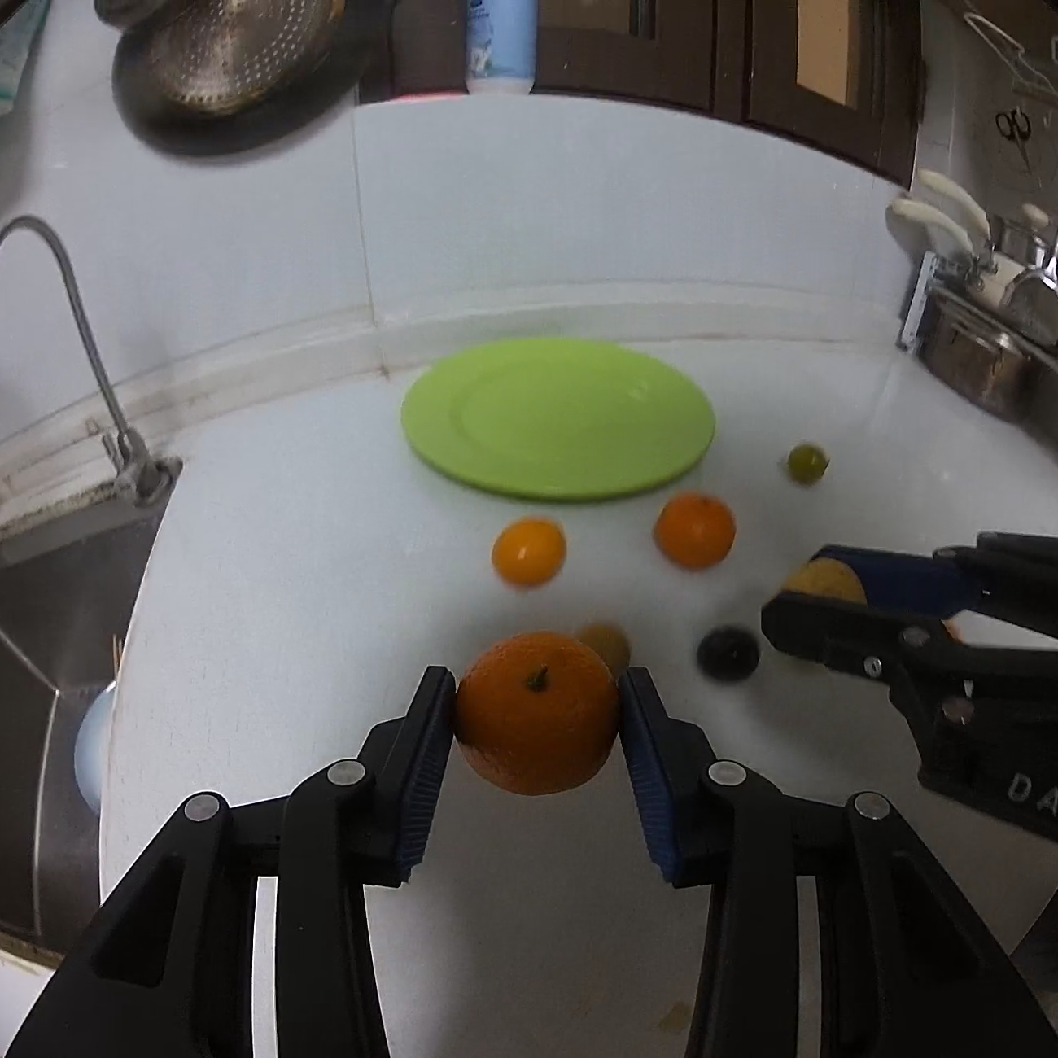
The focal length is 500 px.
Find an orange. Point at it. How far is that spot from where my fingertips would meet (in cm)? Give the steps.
Where the fingertips would meet: at (533, 681), depth ≈ 13.1 cm
Orange: at (539, 699), depth ≈ 9.9 cm
Ahead = object depth - fingertip depth = 9.9 - 13.1 = -3.2 cm
Right of the fingertips ≈ 0.1 cm
Down from the fingertips ≈ -0.4 cm
Distance = sqrt(ahead^2 + right^2 + down^2) = sqrt((-3.2)^2 + 0.1^2 + (-0.4)^2) = 3.2 cm
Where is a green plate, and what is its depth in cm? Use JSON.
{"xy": [521, 417], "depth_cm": 34.6}
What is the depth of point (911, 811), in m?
0.150
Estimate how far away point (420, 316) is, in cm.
40.2
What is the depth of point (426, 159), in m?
0.303
